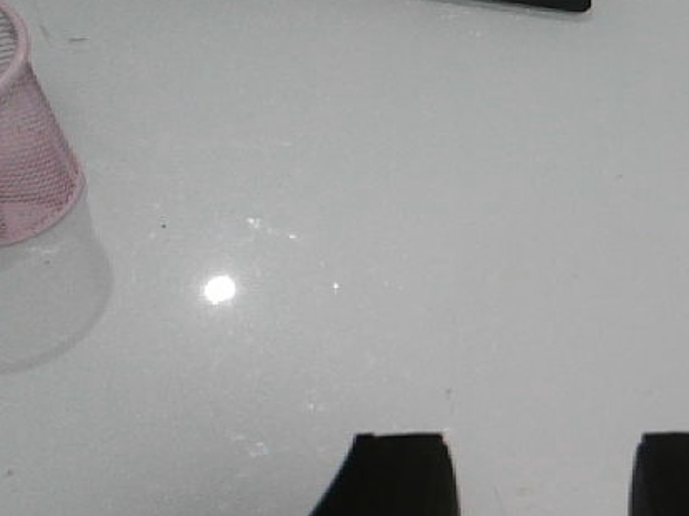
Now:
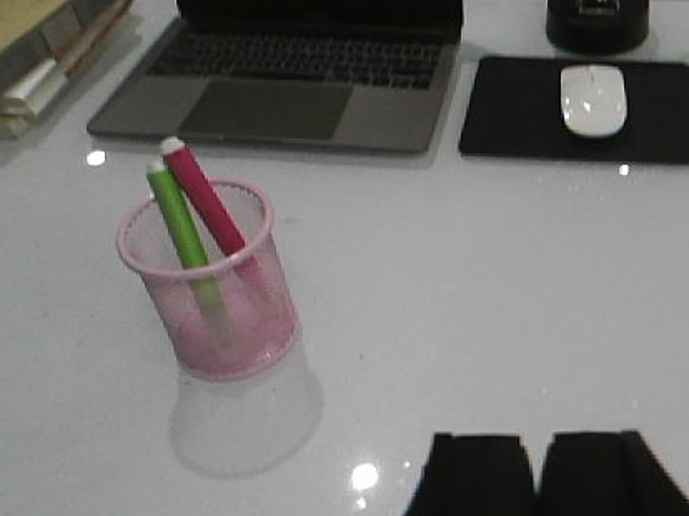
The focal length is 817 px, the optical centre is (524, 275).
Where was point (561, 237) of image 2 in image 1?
[424, 89]
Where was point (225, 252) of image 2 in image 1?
out of view
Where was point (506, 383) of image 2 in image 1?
[347, 268]
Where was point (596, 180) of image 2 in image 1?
[472, 20]
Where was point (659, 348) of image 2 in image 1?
[530, 233]
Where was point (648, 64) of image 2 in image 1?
out of view
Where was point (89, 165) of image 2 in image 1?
out of view
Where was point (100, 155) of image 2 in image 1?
out of view
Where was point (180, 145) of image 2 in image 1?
out of view
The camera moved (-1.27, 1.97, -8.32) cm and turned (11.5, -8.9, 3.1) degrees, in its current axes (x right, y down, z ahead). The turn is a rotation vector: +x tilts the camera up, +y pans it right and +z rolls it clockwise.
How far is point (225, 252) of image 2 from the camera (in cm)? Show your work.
Match in image 1: out of view, so can't triangulate
Depth ≈ 53.1 cm
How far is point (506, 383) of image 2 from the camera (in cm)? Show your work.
Match in image 1: (347, 268)
Lens distortion: small
Corrected for the turn = (347, 268) rotated by (-11.5, 8.9, -3.1) degrees = (479, 439)
Disparity in y = 439 - 383 = 56 px
Pixels from centre = 439 - 275 = 164 px
Depth = (focal length · move down - pixels from centre · move ahead) / disparity = (817 · 1.97 - 164 · (-8.32)) / 56 = (1609.49 - (-1364.48)) / 56 = 2973.97 / 56 = 53.1 cm
